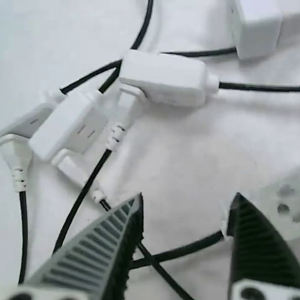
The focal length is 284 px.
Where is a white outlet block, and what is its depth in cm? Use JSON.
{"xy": [165, 79], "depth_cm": 14.3}
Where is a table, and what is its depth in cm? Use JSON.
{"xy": [221, 163], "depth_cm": 14.7}
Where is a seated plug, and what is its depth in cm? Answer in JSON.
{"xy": [127, 106], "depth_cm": 15.4}
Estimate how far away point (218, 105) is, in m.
0.149
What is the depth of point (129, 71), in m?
0.148
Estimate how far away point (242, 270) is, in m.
0.088
